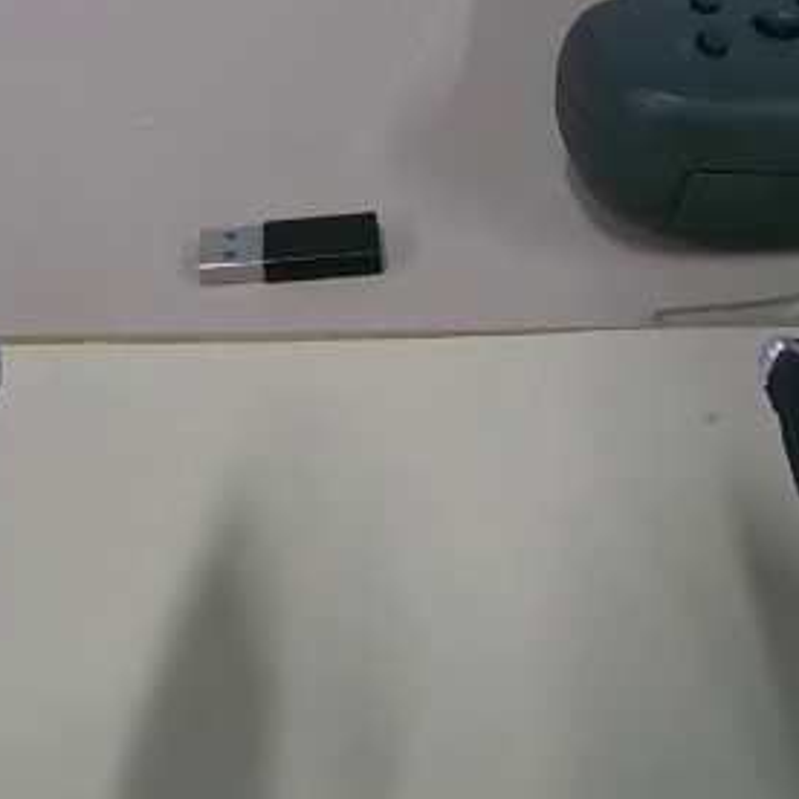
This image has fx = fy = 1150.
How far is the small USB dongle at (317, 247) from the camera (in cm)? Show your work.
Real size ~ 3.5 cm
Opposite edges: (194, 259), (384, 242)
Apparent size = sqrt((384 - 194)**2 + (259 - 242)**2) = 191 px
Distance from the camera = focal length * real size / apparent size = 1150 * 3.5 / 191 = 21.1 cm
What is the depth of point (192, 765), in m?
0.14
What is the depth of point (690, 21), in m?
0.19
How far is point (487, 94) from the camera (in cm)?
24.7
